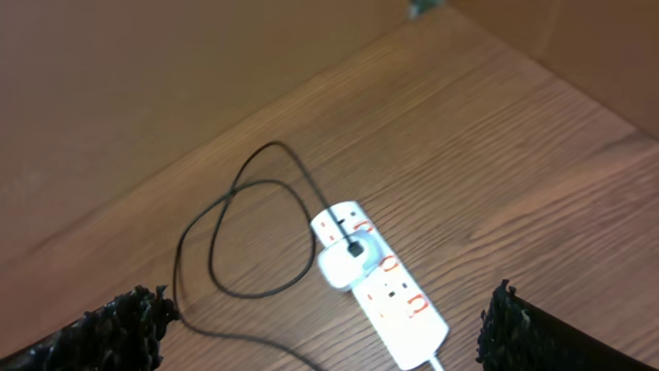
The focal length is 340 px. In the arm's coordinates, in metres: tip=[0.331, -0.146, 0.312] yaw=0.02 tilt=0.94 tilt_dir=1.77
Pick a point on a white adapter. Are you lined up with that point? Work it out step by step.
White adapter: pixel (369, 272)
Going straight down, the gripper lands at: (393, 347)
Offset right in the image ≈ -0.021 m
Offset up in the image ≈ 0.079 m
Image right, in the arm's axes = (cos(yaw), sin(yaw)) = (cos(0.02), sin(0.02)) = (1.000, 0.020)
Image up, in the arm's axes = (-sin(yaw), cos(yaw)) = (-0.020, 1.000)
Move = offset right * image right + offset up * image up = -0.021 * (1.000, 0.020) + 0.079 * (-0.020, 1.000) = (-0.023, 0.079) m
Goal = tip + move = (0.331, -0.146) + (-0.023, 0.079) = (0.308, -0.067) m
Length of the move = sqrt((-0.023)^2 + 0.079^2) = 0.082 m
Lined up (within 0.02 m)? 0.082 >= 0.02, so no
